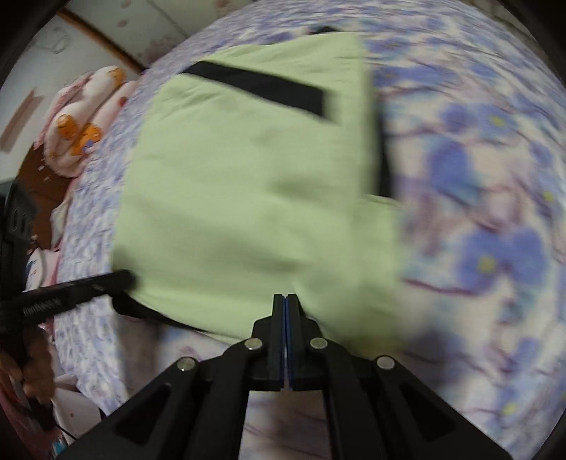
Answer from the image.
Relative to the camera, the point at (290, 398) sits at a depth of 120 mm.
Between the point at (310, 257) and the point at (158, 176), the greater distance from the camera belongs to the point at (158, 176).
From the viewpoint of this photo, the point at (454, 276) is 102 mm away.
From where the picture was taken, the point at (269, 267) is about 141 mm away.
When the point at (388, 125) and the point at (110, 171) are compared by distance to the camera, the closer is the point at (388, 125).
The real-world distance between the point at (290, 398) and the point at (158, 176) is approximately 222 mm.
